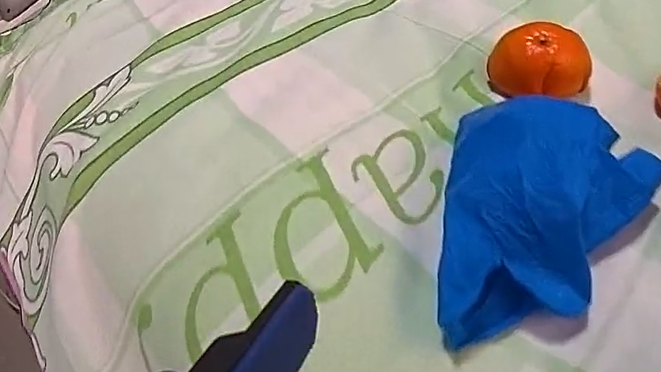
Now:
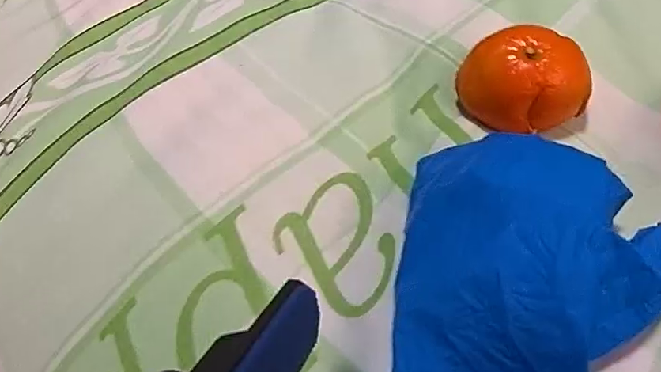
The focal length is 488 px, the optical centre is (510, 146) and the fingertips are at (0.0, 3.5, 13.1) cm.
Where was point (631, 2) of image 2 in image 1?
[629, 8]
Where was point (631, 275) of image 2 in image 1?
[613, 176]
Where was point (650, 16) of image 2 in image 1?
[644, 18]
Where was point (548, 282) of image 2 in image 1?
[554, 176]
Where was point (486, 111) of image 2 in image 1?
[510, 85]
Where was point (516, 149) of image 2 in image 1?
[531, 105]
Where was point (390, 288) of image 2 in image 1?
[439, 207]
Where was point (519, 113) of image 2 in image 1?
[535, 86]
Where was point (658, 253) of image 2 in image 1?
[634, 166]
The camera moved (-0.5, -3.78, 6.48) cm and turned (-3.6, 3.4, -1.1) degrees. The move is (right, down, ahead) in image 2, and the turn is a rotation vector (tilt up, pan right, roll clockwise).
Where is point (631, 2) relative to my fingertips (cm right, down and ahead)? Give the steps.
In image 1: (629, 8)
Lens distortion: small
With the camera's turn undone = (629, 8) rotated by (3.6, -3.4, 1.1) degrees = (604, -22)
Disparity in x = 604 − 631 = -27 px
Pixels from centre = 604 − 510 = 94 px
Depth = (focal length × move right − pixels from centre × move ahead) / disparity = (488 × (-0.5) − 94 × 6.48) / (-27) = (-244 − 609.12) / (-27) = -853.12 / (-27) = 31.6 cm
Right of the camera ≈ 8.3 cm
Down from the camera ≈ -9.8 cm
From the fingertips = (right, down, depth) − fingertips = (8.3, -9.8, 31.6) − (0.0, 3.5, 13.1) = (8.3, -13.3, 18.5) cm
Would closing now pinch that exact spot? no
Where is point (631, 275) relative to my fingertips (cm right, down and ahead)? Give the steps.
In image 1: (613, 176)
Lens distortion: small
With the camera's turn undone = (613, 176) rotated by (3.6, -3.4, 1.1) degrees = (583, 147)
Disparity in y = 147 − 275 = -128 px
Pixels from centre = 147 − 146 = 1 px
Depth = (focal length × move down − pixels from centre × move ahead) / disparity = (488 × (-3.78) − 1 × 6.48) / (-128) = (-1844.64 − 6.48) / (-128) = -1851.12 / (-128) = 14.5 cm
Right of the camera ≈ 3.8 cm
Down from the camera ≈ 4.0 cm
From the fingertips = (right, down, depth) − fingertips = (3.8, 4.0, 14.5) − (0.0, 3.5, 13.1) = (3.8, 0.5, 1.4) cm
Would closing now pinch that exact spot? maybe
